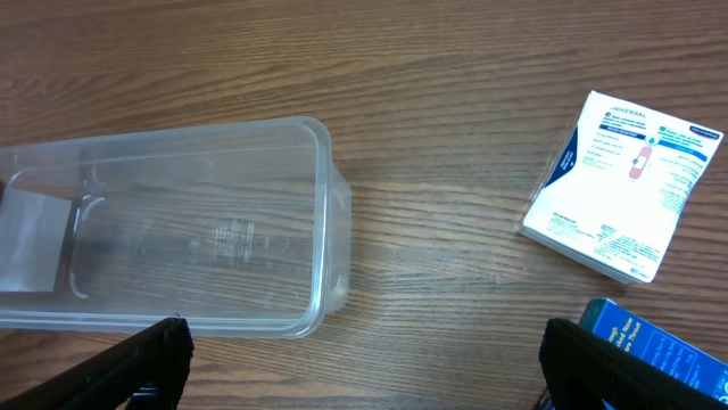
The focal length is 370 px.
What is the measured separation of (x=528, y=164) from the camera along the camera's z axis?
0.292m

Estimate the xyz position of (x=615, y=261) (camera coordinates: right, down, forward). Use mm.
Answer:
(157, 36, 225)

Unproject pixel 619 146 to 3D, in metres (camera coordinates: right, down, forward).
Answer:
(0.171, -0.038, 0.242)

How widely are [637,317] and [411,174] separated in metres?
0.181

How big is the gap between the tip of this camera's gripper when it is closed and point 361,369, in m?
0.210

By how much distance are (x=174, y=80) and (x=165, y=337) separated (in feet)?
1.275

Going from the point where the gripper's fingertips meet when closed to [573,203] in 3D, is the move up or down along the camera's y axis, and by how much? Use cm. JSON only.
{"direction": "up", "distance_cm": 3.5}

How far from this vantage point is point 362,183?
32.0 cm

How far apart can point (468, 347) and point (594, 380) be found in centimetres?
21.1

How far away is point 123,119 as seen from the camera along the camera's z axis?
0.403m

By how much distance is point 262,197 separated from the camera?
0.339 metres

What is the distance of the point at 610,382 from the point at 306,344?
25.9cm

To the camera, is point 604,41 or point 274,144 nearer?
point 274,144

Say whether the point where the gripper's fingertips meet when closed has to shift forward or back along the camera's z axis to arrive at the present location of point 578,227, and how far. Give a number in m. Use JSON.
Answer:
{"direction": "forward", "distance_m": 0.142}

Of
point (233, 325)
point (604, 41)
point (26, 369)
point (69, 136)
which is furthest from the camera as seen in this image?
point (69, 136)

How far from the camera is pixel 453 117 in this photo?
1.036 feet

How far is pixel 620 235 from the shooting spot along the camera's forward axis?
0.746 feet

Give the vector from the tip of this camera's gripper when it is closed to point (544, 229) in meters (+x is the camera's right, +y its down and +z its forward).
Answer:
(0.121, -0.018, 0.148)

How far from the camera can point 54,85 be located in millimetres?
442

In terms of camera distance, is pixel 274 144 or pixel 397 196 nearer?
pixel 274 144

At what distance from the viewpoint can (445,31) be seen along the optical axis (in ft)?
1.110

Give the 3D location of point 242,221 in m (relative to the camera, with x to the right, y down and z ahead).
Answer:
(-0.108, 0.017, 0.338)

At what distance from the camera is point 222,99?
379mm

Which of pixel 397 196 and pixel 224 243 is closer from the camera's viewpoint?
pixel 397 196

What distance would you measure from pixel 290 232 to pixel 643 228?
25.5 centimetres

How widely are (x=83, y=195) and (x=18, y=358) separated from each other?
167mm

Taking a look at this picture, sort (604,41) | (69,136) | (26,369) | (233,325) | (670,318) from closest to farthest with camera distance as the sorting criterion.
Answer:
(233,325)
(670,318)
(604,41)
(26,369)
(69,136)
